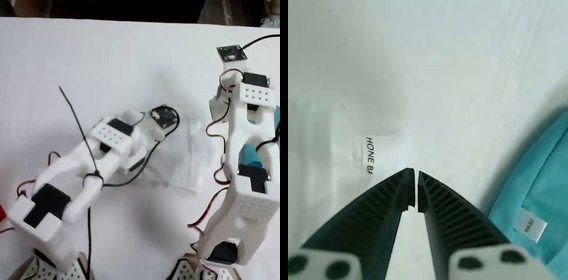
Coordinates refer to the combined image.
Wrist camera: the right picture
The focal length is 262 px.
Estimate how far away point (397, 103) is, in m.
0.151
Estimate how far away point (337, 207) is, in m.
0.169
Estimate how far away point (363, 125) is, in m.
0.155
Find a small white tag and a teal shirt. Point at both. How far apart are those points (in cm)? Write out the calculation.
Small white tag: at (530, 224), depth ~ 14.9 cm
Teal shirt: at (564, 193), depth ~ 14.6 cm
Offset in the image plane ~ 2.5 cm
Depth offset = 14.9 - 14.6 = 0.3 cm
Total distance = sqrt(offset in the image plane**2 + depth offset**2) = sqrt(2.5**2 + 0.3**2) = 2.5 cm
